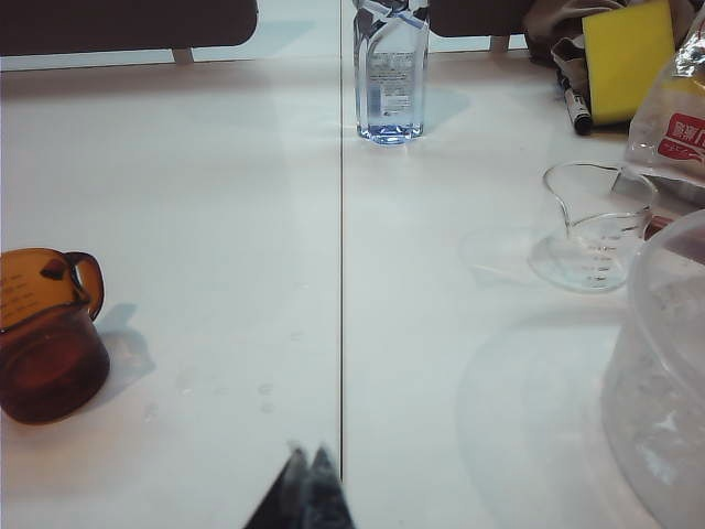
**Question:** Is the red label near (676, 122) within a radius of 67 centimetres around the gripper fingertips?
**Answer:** Yes.

